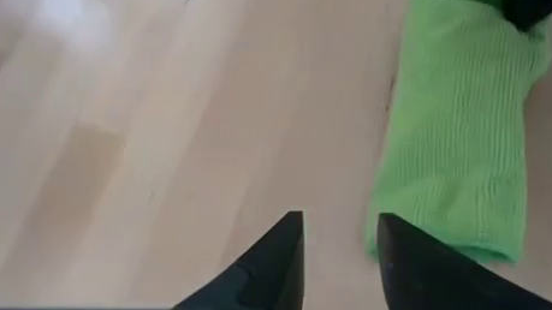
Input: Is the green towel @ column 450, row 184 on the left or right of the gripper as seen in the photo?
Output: Confirmed: right.
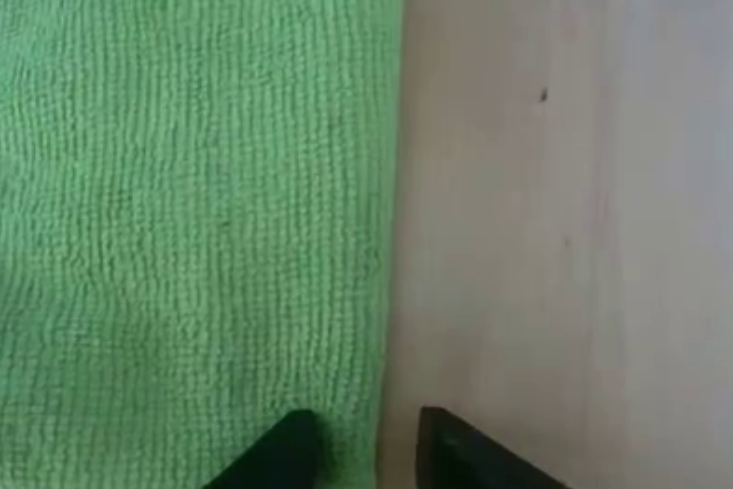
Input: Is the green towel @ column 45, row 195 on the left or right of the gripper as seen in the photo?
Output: Confirmed: left.
